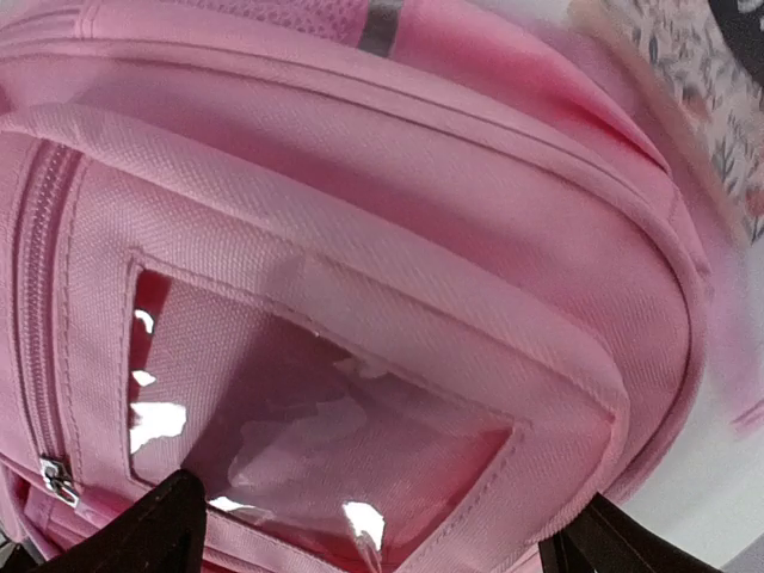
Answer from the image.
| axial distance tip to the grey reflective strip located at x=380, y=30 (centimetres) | 7 |
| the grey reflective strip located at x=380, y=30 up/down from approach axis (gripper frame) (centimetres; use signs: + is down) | -11 |
